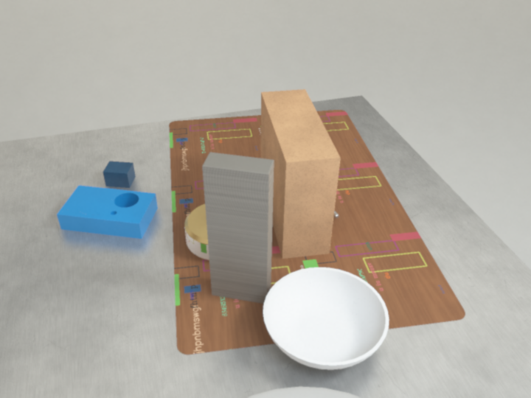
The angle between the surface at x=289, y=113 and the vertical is 90°.
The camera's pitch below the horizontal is 37°.
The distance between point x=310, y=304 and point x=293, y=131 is 8.0 in.
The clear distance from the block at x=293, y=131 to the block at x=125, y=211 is 6.1 in.
